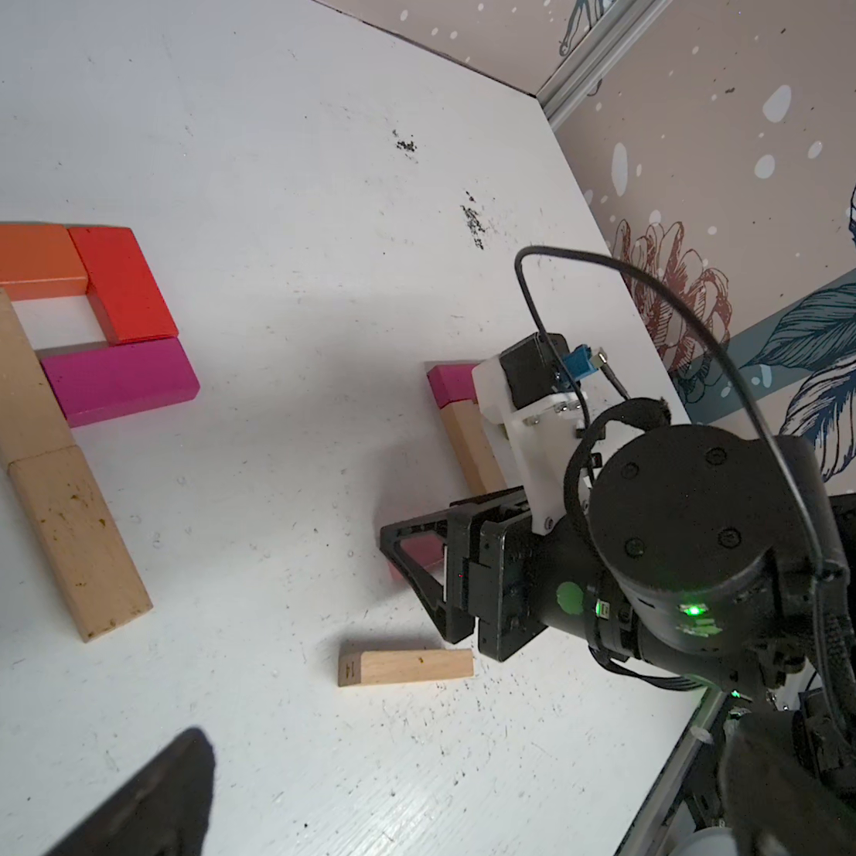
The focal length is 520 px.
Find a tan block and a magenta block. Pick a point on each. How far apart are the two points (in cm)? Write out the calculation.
Tan block: at (104, 594), depth ≈ 21.6 cm
Magenta block: at (115, 381), depth ≈ 24.7 cm
Offset in the image plane ≈ 8.8 cm
Depth offset = 24.7 - 21.6 = 3.1 cm
Total distance = √(offset in the image plane² + depth offset²) = √(8.8² + 3.1²) = 9.3 cm
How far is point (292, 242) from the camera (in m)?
0.37
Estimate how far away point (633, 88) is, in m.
0.72
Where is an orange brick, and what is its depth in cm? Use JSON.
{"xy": [22, 259], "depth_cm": 23.9}
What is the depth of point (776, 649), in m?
0.20
